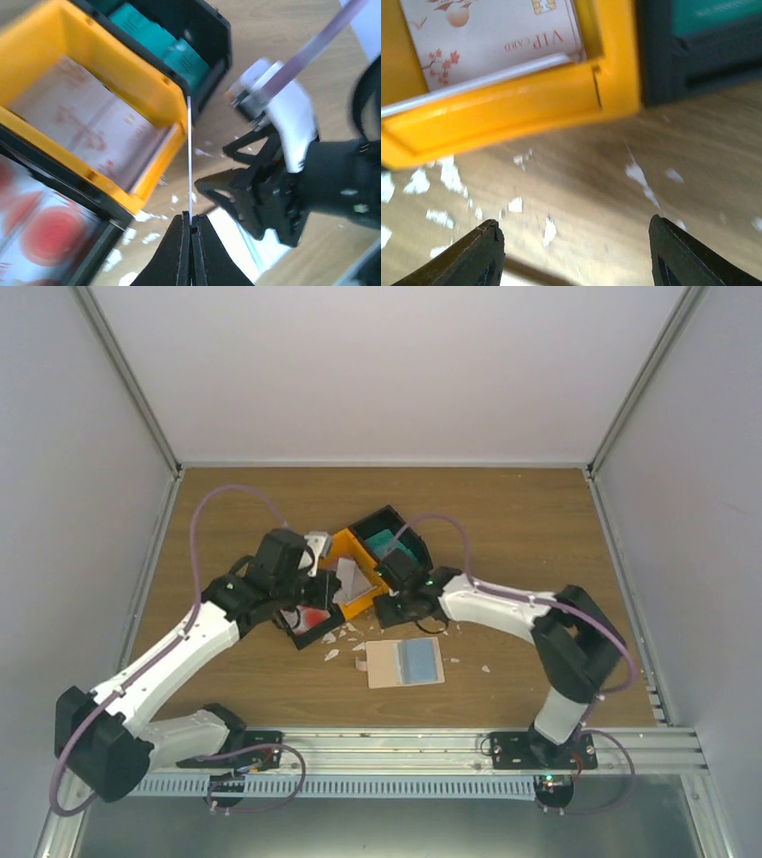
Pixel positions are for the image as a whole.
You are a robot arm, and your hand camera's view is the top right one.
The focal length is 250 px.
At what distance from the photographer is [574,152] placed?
0.457ft

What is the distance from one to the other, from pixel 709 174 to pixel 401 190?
0.182 meters

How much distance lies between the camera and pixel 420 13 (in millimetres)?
135

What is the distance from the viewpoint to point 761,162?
0.123m

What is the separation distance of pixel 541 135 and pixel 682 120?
2.99 inches

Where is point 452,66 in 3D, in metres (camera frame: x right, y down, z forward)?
(-0.063, -0.041, 0.135)

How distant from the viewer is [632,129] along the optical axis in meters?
0.133

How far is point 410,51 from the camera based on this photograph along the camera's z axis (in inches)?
5.33

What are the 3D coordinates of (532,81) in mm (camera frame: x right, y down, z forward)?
(-14, -22, 92)

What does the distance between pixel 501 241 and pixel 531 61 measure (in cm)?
8.6

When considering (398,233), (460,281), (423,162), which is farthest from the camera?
(398,233)

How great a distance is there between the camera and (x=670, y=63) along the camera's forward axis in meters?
0.087

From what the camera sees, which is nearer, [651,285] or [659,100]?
[659,100]

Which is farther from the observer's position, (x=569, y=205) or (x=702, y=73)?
(x=569, y=205)

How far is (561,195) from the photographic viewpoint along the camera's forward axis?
0.464ft

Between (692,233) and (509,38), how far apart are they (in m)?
0.138

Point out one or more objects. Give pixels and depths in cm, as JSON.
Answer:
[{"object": "orange tray", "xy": [497, 114], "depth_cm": 10.1}]

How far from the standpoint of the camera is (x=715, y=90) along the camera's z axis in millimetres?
95
